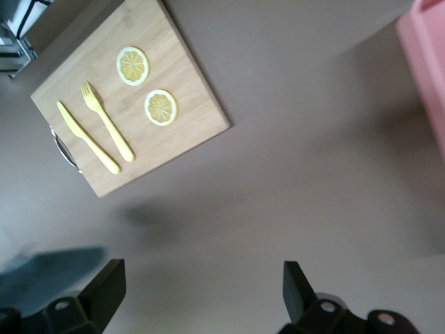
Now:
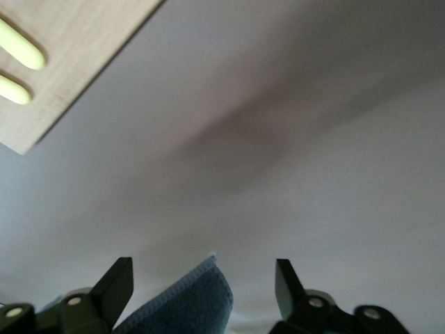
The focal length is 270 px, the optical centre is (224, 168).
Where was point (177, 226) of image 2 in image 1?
[168, 268]
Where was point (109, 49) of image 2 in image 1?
[162, 161]
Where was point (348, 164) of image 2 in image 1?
[272, 247]
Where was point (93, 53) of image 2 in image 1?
[155, 161]
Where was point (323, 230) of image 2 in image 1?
[260, 295]
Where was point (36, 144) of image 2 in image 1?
[109, 194]
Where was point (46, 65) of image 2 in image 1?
[133, 160]
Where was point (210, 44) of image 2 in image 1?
[207, 169]
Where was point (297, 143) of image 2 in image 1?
[244, 227]
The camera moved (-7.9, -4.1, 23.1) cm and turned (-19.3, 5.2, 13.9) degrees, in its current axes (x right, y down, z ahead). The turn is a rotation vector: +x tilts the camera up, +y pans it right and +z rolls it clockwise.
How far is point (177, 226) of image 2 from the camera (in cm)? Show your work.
Match in image 1: (168, 268)
Lens distortion: small
With the camera's turn undone = (168, 268) rotated by (19.3, -5.2, -13.9) degrees = (161, 187)
Disparity in y = 187 - 226 = -39 px
Pixels from centre = 187 - 168 = 19 px
Depth = (focal length × move down - pixels from centre × move ahead) / disparity = (270 × (-4.1) - 19 × 23.1) / (-39) = (-1107 - 438.9) / (-39) = -1545.9 / (-39) = 39.6 cm
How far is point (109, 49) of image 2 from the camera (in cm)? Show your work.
Match in image 1: (162, 161)
Lens distortion: small
With the camera's turn undone = (162, 161) rotated by (19.3, -5.2, -13.9) degrees = (120, 85)
Disparity in y = 85 - 49 = 36 px
Pixels from centre = 85 - 168 = -83 px
Depth = (focal length × move down - pixels from centre × move ahead) / disparity = (270 × (-4.1) - (-83) × 23.1) / 36 = (-1107 - (-1917.3)) / 36 = 810.3 / 36 = 22.5 cm
